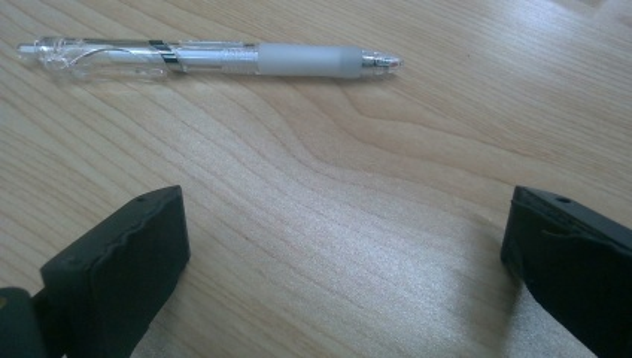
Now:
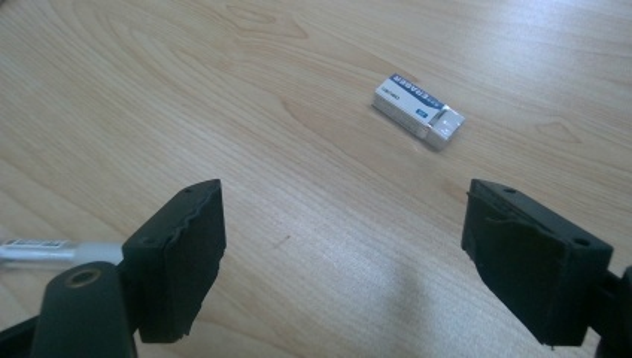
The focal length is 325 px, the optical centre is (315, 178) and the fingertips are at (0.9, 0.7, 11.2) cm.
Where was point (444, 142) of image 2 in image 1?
out of view
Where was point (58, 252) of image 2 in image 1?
[240, 50]
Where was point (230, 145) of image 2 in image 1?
out of view
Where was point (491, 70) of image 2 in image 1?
out of view
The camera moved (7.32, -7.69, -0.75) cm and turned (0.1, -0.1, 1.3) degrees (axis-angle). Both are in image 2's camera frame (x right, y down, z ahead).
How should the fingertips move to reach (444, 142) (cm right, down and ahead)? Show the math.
In image 1: out of view, so can't triangulate
Depth ≈ 15.2 cm
Right of the camera = (x - centre x) * depth / focal length = (444 - 315) * 15.2 / 325 = 6.0 cm
Down from the camera = (y - centre y) * depth / focal length = (142 - 178) * 15.2 / 325 = -1.7 cm
From the fingertips = (right, down, depth) - fingertips = (6.0, -1.7, 15.2) - (0.9, 0.7, 11.2) = (5.1, -2.4, 4.0) cm
Between the fingers? no
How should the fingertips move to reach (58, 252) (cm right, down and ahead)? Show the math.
In image 1: (240, 50)
Lens distortion: small
With the camera's turn undone = (240, 50) rotated by (-0.1, 0.1, -1.3) degrees = (238, 52)
Disparity in y = 52 - 252 = -200 px
Pixels from centre = 52 - 178 = -126 px
Depth = (focal length * move down - pixels from centre * move ahead) / disparity = (325 * (-7.69) - (-126) * (-0.75)) / (-200) = (-2499.25 - 94.5) / (-200) = -2593.75 / (-200) = 13.0 cm
Right of the camera = (x - centre x) * depth / focal length = (58 - 315) * 13.0 / 325 = -10.3 cm
Down from the camera = (y - centre y) * depth / focal length = (252 - 178) * 13.0 / 325 = 3.0 cm
From the fingertips = (right, down, depth) - fingertips = (-10.3, 3.0, 13.0) - (0.9, 0.7, 11.2) = (-11.2, 2.3, 1.8) cm
Between the fingers? no
